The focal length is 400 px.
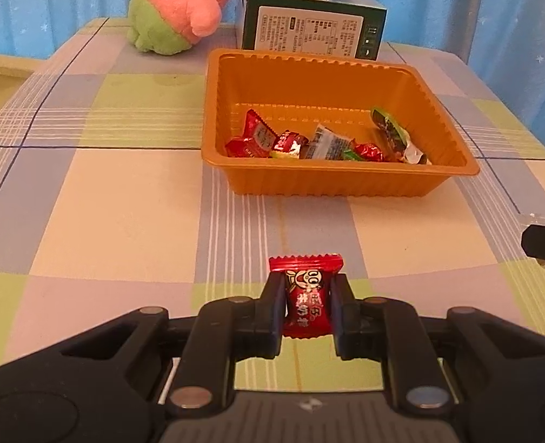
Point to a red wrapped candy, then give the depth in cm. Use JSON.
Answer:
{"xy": [303, 292], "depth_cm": 14.1}

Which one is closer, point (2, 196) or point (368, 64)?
point (2, 196)

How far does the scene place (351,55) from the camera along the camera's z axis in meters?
0.556

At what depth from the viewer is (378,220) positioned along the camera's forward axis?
0.394 metres

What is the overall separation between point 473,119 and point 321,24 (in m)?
0.280

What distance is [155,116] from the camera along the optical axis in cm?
46.8

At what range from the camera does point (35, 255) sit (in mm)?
314

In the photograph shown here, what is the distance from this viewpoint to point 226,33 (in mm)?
682

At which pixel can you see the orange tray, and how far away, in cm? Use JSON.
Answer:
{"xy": [337, 179], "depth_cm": 37.7}

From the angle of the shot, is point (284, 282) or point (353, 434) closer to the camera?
point (353, 434)

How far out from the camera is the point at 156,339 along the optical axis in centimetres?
8.9

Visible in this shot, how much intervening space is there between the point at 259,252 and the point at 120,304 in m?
0.128

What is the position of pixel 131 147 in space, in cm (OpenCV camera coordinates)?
(-15.9, -8.0, 42.7)

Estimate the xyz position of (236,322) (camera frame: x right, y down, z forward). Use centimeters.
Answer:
(-0.9, 2.5, 9.7)

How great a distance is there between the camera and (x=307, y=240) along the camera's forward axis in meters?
0.366

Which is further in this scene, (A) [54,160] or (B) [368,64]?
(B) [368,64]

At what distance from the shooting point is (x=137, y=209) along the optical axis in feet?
1.203

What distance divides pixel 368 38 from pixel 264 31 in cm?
15.5

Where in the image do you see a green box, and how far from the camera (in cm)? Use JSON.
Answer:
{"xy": [312, 29], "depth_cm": 52.1}

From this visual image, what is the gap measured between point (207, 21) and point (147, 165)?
0.252 m
